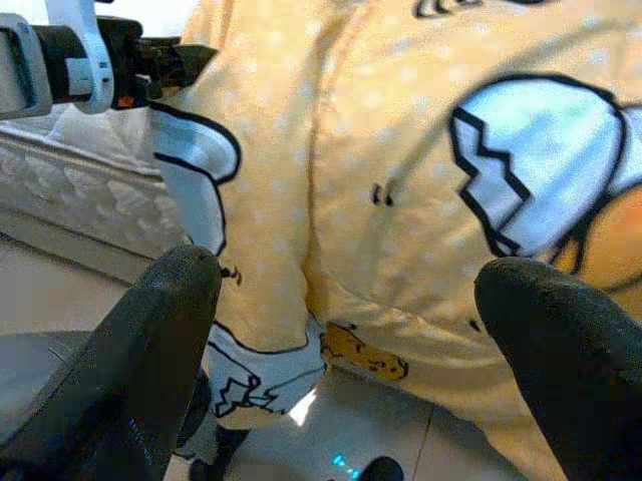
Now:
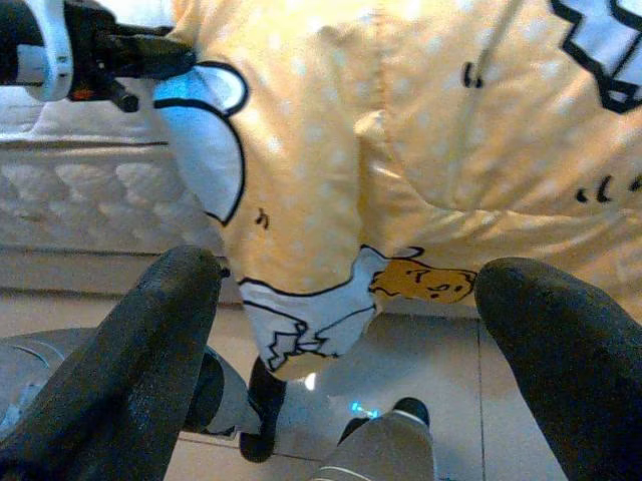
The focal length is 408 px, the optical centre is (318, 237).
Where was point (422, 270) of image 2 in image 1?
[359, 342]
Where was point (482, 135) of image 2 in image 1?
[390, 246]
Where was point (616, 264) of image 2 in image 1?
[518, 395]
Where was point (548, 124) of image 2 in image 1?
[445, 254]
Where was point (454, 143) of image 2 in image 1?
[365, 246]
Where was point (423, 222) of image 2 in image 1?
[342, 304]
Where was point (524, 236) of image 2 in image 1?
[433, 343]
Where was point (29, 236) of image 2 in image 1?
[46, 212]
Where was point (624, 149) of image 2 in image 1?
hidden
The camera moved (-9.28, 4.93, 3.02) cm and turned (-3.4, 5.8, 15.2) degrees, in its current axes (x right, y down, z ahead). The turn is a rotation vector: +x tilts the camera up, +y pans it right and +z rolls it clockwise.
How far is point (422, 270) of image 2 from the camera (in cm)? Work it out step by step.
Match in image 1: (359, 342)
Lens distortion: small
Corrected for the turn = (359, 342) rotated by (3.4, -5.8, -15.2) degrees = (340, 307)
Parallax in x = 340 - 422 = -82 px
Pixels from centre = 340 - 318 = 22 px
Depth = (focal length × move right - pixels from centre × move ahead) / parallax = (408 × (-9.28) - 22 × 3.02) / (-82) = (-3786.24 - 66.44) / (-82) = -3852.68 / (-82) = 47.0 cm
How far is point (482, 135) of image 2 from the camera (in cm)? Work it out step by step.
Match in image 1: (390, 246)
Lens distortion: small
Corrected for the turn = (390, 246) rotated by (3.4, -5.8, -15.2) degrees = (345, 209)
Parallax in x = 345 - 482 = -137 px
Pixels from centre = 345 - 318 = 27 px
Depth = (focal length × move right - pixels from centre × move ahead) / parallax = (408 × (-9.28) - 27 × 3.02) / (-137) = (-3786.24 - 81.54) / (-137) = -3867.78 / (-137) = 28.2 cm
